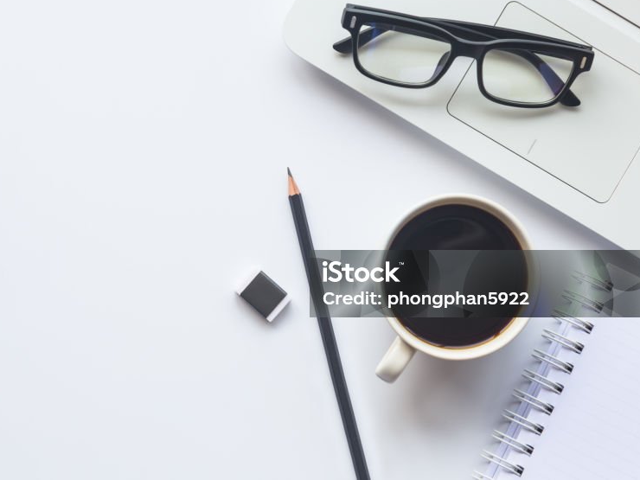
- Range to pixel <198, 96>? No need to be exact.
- Roughly 0.61 m from the viewpoint.
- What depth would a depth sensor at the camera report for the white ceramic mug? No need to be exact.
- Depth: 0.54 m.
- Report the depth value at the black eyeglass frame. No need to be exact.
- 0.57 m or so.
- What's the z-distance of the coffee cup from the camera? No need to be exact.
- 0.56 m or so.
